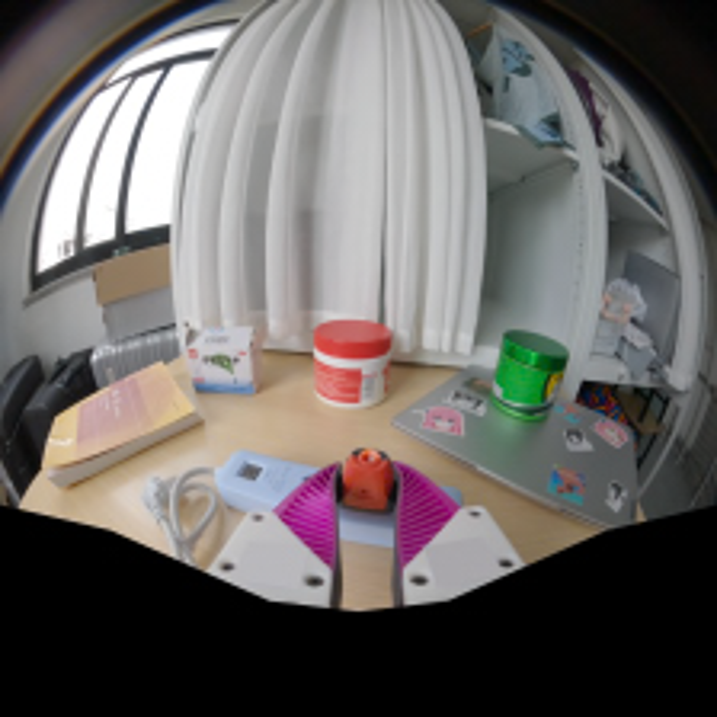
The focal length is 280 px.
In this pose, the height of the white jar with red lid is 3.5 in.
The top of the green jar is 4.0 in above the table.
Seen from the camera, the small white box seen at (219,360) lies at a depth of 13.4 in.
